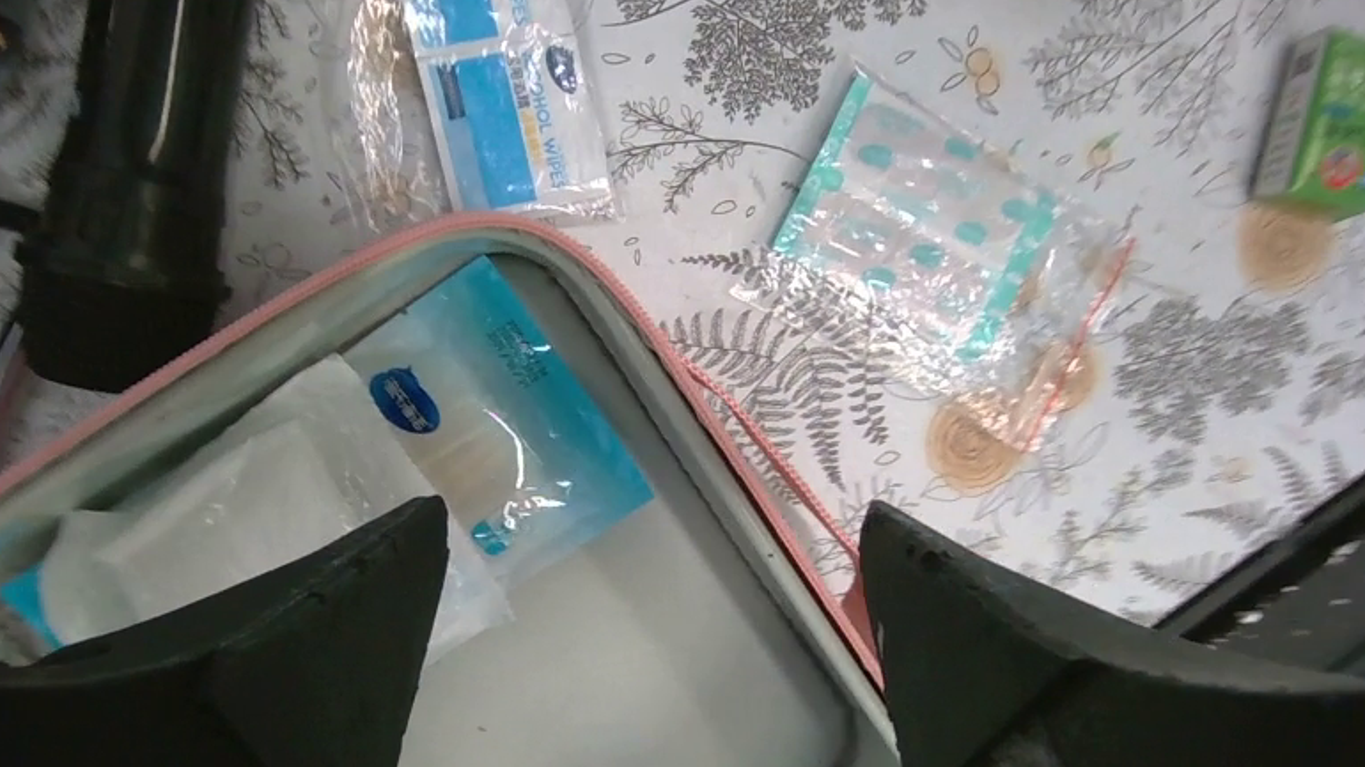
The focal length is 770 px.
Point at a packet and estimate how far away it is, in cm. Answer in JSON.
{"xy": [511, 440], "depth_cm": 24.7}
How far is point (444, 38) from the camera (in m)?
0.230
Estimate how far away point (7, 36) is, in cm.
19.8
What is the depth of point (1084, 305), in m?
0.285
